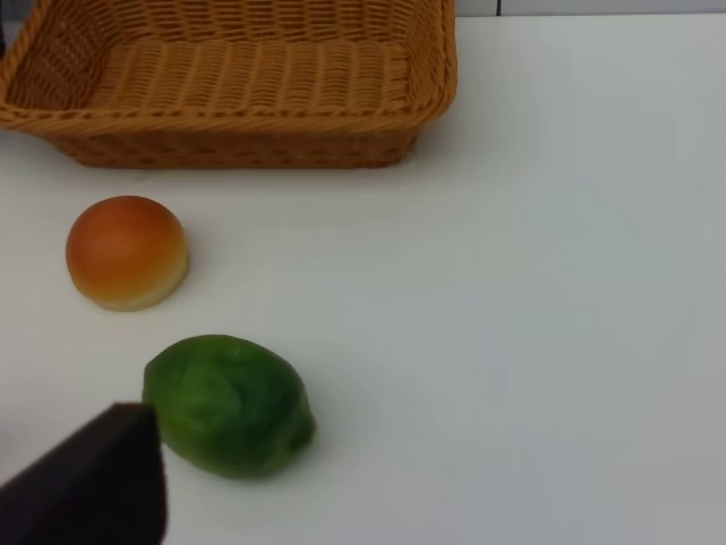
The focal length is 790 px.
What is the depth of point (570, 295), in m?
0.462
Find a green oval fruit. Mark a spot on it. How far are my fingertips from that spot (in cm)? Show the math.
Where the fingertips would meet: at (453, 436), depth ~ 12.0 cm
Green oval fruit: at (230, 405), depth ~ 35.5 cm
Ahead = object depth - fingertip depth = 35.5 - 12.0 = 23.5 cm
Right of the fingertips ~ -9.0 cm
Down from the fingertips ~ 4.6 cm
Straight-line distance = sqrt(ahead**2 + right**2 + down**2) = sqrt(23.5**2 + (-9.0)**2 + 4.6**2) = 25.6 cm
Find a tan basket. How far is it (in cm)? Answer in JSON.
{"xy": [146, 62], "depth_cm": 60.4}
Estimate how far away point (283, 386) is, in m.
0.366
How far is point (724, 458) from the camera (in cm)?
39.1
